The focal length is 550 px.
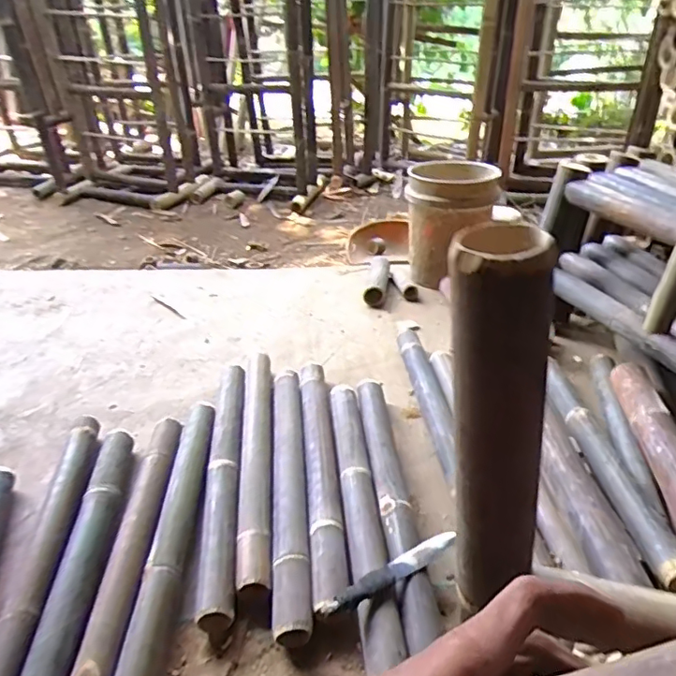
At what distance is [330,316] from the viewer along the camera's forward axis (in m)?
1.65

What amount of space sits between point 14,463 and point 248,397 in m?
0.49

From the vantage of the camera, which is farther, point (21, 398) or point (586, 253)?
point (586, 253)

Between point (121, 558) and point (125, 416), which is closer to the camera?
point (121, 558)

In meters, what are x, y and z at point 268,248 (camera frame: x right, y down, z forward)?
(-0.328, -0.421, 2.605)

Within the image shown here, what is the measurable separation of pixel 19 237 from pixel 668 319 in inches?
96.48

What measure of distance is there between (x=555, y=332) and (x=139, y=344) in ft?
3.77

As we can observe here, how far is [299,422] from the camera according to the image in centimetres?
118.5

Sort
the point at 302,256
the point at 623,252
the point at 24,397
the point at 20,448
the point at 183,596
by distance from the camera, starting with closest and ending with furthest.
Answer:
1. the point at 183,596
2. the point at 20,448
3. the point at 24,397
4. the point at 623,252
5. the point at 302,256

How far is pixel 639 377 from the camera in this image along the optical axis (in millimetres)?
1188

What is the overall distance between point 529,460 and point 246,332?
1.27m

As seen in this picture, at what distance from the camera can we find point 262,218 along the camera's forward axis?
2826 millimetres

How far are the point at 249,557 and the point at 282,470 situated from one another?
0.640ft

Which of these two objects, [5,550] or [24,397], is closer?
[5,550]

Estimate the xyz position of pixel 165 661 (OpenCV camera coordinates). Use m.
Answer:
(-0.250, 0.468, 0.801)

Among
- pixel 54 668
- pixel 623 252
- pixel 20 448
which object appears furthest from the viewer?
pixel 623 252

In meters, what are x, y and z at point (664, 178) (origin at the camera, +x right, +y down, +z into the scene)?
(0.776, -0.380, 1.318)

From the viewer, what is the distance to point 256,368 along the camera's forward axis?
135.7cm

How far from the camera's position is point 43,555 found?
915 mm

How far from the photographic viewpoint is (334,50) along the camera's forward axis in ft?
8.45

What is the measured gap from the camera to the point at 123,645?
2.590ft

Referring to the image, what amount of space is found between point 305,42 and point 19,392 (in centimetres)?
206.6

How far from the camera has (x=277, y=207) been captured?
287.2cm
